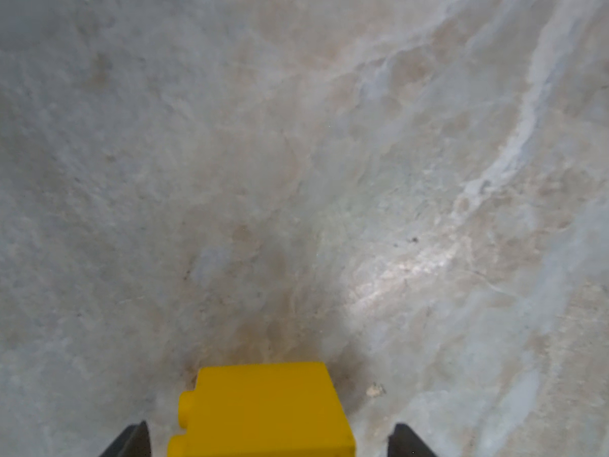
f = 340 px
Q: Checking: how far is the surface at [40, 224] from my camera right now? A rough figure will do.
A: 0.08 m
Q: Checking: how far is the surface at [437, 162] from my camera right now? A rough figure will do.
A: 0.10 m
Q: Checking: how far is the surface at [412, 28] from my camera right now? A rough figure will do.
A: 0.09 m
Q: Checking: how far is the surface at [61, 118] from my camera right now? A rough figure will do.
A: 0.08 m
Q: Checking: how far is the surface at [65, 330] from my camera right now? A rough figure will do.
A: 0.09 m
